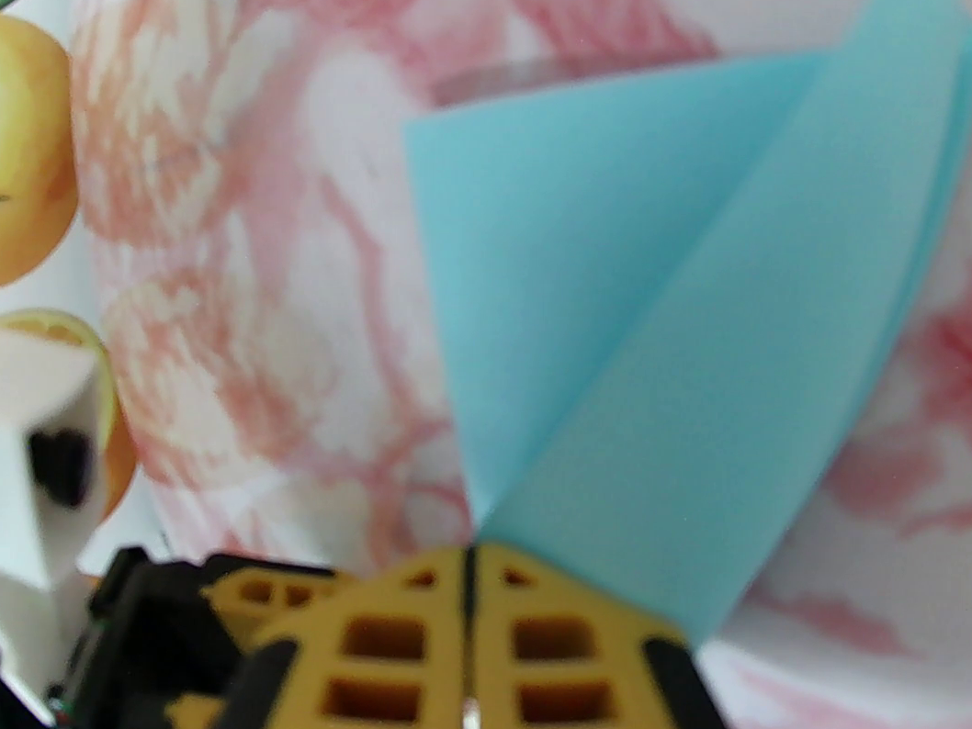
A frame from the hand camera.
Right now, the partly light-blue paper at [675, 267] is 5.7 cm from the gripper tips.
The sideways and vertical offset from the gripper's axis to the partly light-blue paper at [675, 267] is 2.3 cm to the right and 5.1 cm up.
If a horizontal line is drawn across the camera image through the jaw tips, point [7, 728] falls below it.
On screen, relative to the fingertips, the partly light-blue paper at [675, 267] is higher.
